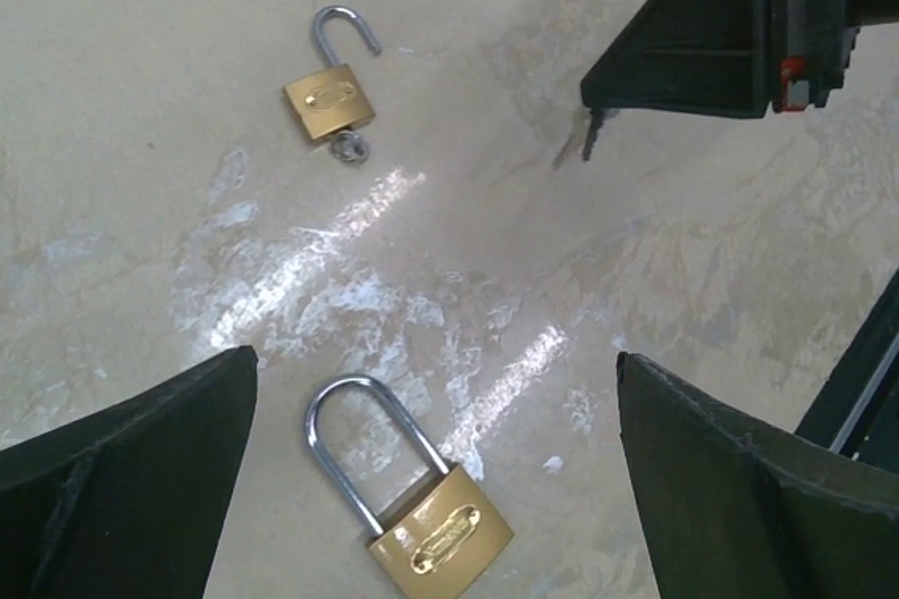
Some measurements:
The brass padlock seen at x=443, y=544 has a depth from the camera of 28.3 cm.
Distance from the claw tips to the steel shackle seen at x=392, y=406 is estimated at 16.0 cm.
